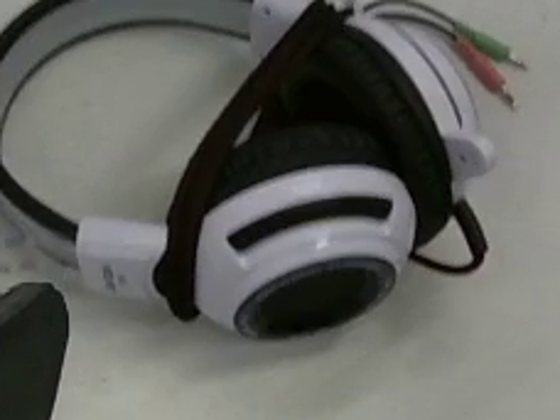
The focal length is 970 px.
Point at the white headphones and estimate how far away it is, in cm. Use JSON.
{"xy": [295, 219], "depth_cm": 34.7}
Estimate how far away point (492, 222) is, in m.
0.479
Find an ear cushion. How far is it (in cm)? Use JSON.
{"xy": [357, 84], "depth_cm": 37.5}
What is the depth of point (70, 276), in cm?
40.4
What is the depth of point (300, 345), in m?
0.424
